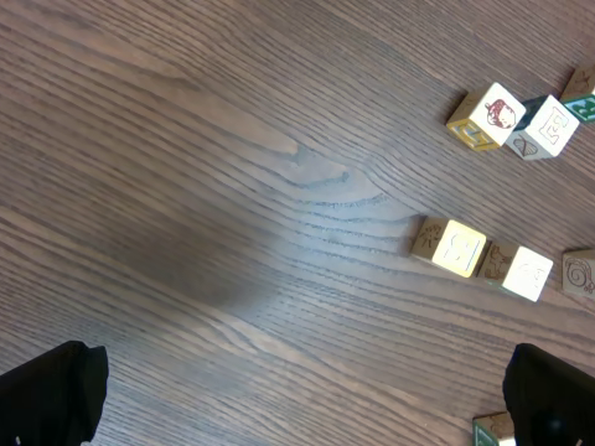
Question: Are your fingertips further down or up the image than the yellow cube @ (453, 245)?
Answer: Down.

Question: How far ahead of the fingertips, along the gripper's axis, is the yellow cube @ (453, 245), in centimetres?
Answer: 15.8 cm.

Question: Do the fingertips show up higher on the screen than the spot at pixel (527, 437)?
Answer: Yes.

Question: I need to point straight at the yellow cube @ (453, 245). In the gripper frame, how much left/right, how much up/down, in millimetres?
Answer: Right: 106 mm / down: 55 mm.

